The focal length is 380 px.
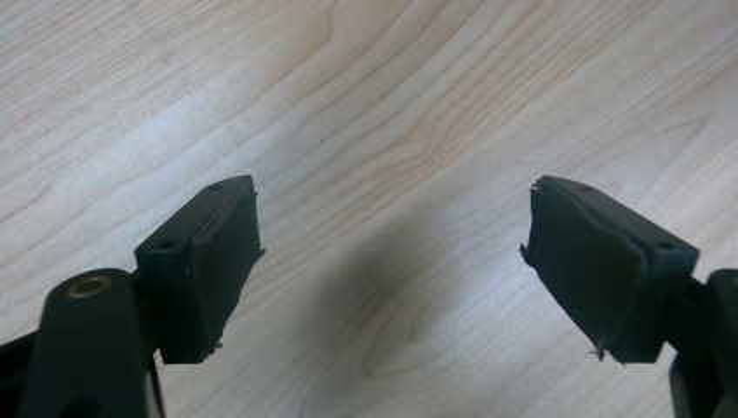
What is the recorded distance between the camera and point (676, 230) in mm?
152

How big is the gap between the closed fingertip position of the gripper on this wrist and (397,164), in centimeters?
4.7

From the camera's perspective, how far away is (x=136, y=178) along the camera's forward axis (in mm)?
148

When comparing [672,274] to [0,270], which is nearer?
[672,274]

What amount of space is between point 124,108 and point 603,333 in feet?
0.582

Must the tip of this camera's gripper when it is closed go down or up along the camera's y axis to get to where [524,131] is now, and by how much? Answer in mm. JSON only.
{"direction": "up", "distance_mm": 27}

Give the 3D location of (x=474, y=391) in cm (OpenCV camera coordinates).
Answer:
(3.9, 6.8, 14.1)

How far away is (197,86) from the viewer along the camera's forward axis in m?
0.154

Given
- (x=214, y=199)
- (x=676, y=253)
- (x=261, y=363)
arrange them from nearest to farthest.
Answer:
1. (x=676, y=253)
2. (x=214, y=199)
3. (x=261, y=363)

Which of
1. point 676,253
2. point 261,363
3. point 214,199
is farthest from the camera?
point 261,363

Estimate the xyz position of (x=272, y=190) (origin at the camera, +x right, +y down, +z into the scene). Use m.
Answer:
(-0.038, -0.007, 0.149)

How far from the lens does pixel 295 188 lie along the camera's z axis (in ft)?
0.489

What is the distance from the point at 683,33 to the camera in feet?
0.541

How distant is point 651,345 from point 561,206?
0.034m

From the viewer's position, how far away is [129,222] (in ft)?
0.476

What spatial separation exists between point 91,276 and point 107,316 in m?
0.015

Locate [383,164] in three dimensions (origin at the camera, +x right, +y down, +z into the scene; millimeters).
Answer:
(6, -18, 152)

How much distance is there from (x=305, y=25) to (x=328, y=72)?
23 mm

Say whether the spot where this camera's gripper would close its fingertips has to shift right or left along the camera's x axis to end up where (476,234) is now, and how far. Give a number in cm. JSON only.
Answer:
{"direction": "right", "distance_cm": 3.7}

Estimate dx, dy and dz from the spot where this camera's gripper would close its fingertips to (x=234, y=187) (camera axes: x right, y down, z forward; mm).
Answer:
(-40, -1, -10)

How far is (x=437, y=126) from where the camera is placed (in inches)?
6.09

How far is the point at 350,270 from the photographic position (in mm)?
145

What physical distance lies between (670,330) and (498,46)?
0.130m

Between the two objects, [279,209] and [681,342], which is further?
[279,209]

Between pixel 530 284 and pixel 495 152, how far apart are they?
0.054 m

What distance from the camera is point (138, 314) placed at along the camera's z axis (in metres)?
0.064

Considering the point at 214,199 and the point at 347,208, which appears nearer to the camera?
the point at 214,199
